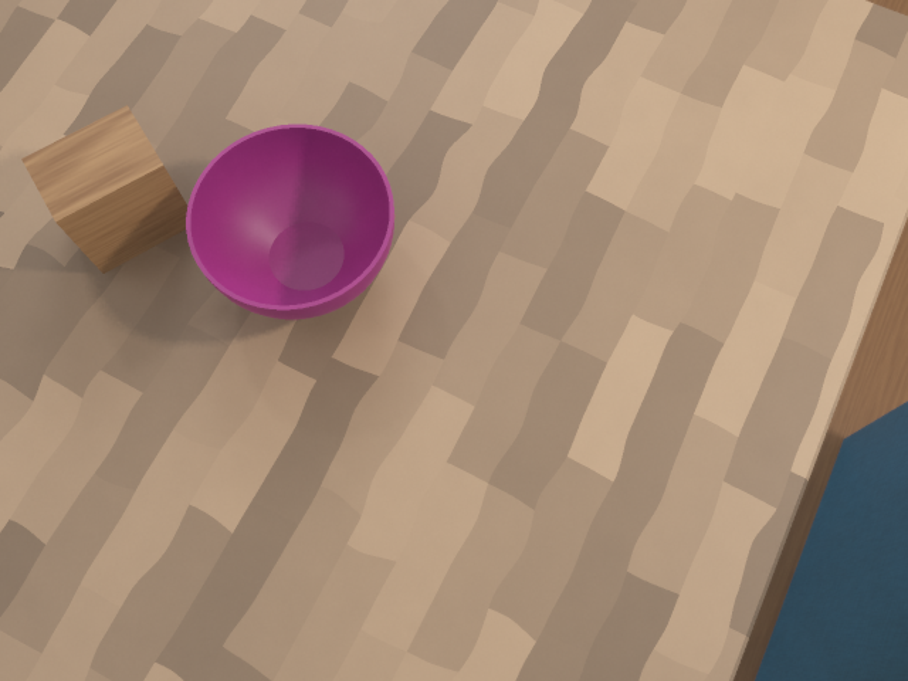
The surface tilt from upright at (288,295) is 53°.
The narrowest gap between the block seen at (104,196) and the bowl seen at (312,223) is 1.3 centimetres.
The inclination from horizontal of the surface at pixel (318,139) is 84°.
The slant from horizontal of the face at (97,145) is 0°.
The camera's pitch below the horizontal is 70°.
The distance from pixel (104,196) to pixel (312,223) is 9.6 centimetres.
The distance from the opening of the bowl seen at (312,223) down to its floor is 4.3 centimetres.
